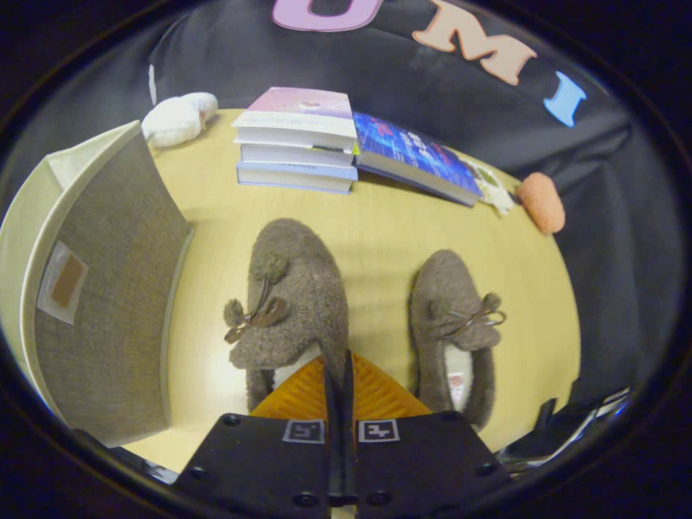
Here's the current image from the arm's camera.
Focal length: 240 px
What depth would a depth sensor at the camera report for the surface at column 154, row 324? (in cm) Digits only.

16.0

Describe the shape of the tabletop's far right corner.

Rounded by the wide lens

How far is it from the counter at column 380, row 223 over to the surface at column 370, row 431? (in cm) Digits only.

28.6

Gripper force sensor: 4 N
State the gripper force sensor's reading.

4 N

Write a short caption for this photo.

Gripper reaching over slippers, books and a fabric bin

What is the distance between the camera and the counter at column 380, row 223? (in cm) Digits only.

31.4

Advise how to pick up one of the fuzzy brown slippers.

Grip it gently by the rim of its opening, avoiding the pom-poms and bow.

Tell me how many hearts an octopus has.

An octopus has three hearts.

